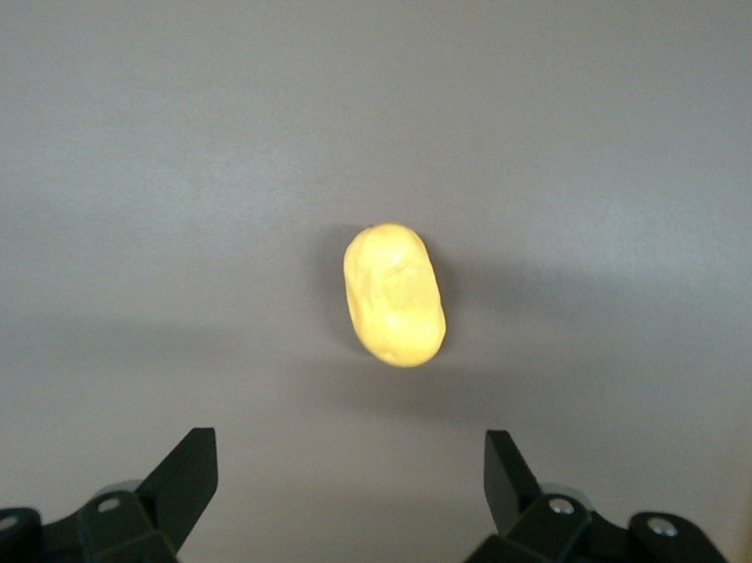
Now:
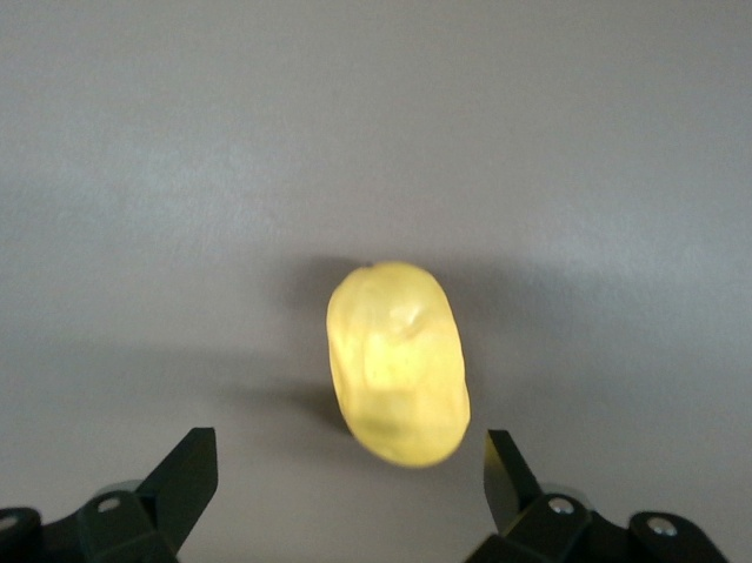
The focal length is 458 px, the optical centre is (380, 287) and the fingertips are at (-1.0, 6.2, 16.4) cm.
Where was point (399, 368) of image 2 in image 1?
[392, 292]
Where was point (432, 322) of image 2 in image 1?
[413, 261]
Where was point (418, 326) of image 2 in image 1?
[404, 263]
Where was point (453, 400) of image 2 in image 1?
[432, 316]
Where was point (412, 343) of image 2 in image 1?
[400, 275]
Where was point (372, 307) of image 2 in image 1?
[373, 252]
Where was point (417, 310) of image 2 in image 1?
[403, 253]
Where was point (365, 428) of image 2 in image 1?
[371, 337]
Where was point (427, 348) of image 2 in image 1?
[411, 279]
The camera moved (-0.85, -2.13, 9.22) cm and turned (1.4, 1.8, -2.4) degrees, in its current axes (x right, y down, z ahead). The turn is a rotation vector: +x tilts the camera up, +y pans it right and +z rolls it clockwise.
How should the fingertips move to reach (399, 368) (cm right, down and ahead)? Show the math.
Same point in image 1: (392, 292)
Lens distortion: small
Corrected for the turn = (392, 292) rotated by (-1.4, -1.8, 2.4) degrees = (377, 303)
Parallax in y = 303 - 368 = -65 px
Pixels from centre = 303 - 287 = 16 px
Depth = (focal length * move down - pixels from centre * move ahead) / parallax = (458 * (-2.13) - 16 * 9.22) / (-65) = (-975.54 - 147.52) / (-65) = -1123.06 / (-65) = 17.3 cm
Right of the camera = (x - centre x) * depth / focal length = (399 - 380) * 17.3 / 458 = 0.7 cm
Down from the camera = (y - centre y) * depth / focal length = (368 - 287) * 17.3 / 458 = 3.1 cm
Offset = (right, down, depth) - fingertips = (0.7, 3.1, 17.3) - (-1.0, 6.2, 16.4) = (1.7, -3.1, 0.9) cm
Is that point where the fingertips would close? no
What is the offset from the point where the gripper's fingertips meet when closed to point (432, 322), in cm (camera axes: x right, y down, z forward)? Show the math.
Same point in image 1: (413, 261)
Lens distortion: small
Corrected for the turn = (413, 261) rotated by (-1.4, -1.8, 2.4) degrees = (399, 273)
Parallax in y = 273 - 322 = -49 px
Pixels from centre = 273 - 287 = -14 px
Depth = (focal length * move down - pixels from centre * move ahead) / parallax = (458 * (-2.13) - (-14) * 9.22) / (-49) = (-975.54 - (-129.08)) / (-49) = -846.46 / (-49) = 17.3 cm
Right of the camera = (x - centre x) * depth / focal length = (432 - 380) * 17.3 / 458 = 2.0 cm
Down from the camera = (y - centre y) * depth / focal length = (322 - 287) * 17.3 / 458 = 1.3 cm
Offset = (right, down, depth) - fingertips = (2.0, 1.3, 17.3) - (-1.0, 6.2, 16.4) = (3.0, -4.9, 0.9) cm
Is that point where the fingertips would close? no
